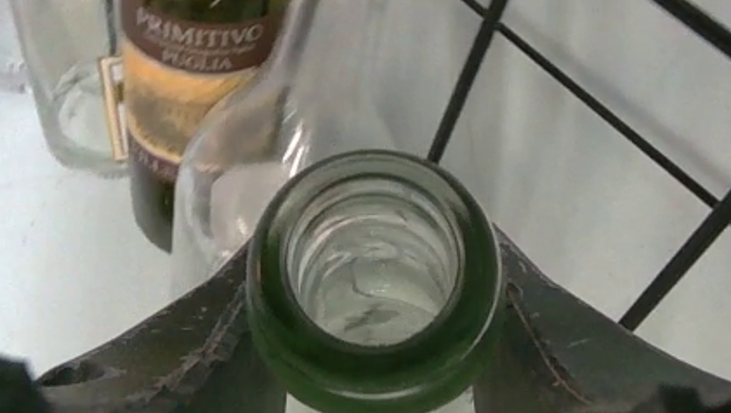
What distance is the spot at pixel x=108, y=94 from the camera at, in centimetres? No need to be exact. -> 39 cm
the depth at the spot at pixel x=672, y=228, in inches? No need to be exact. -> 14 in
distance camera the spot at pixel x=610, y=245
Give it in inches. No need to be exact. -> 14 in
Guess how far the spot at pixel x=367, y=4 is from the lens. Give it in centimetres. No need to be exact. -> 22 cm
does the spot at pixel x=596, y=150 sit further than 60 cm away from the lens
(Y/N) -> N
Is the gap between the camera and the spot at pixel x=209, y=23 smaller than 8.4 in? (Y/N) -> N
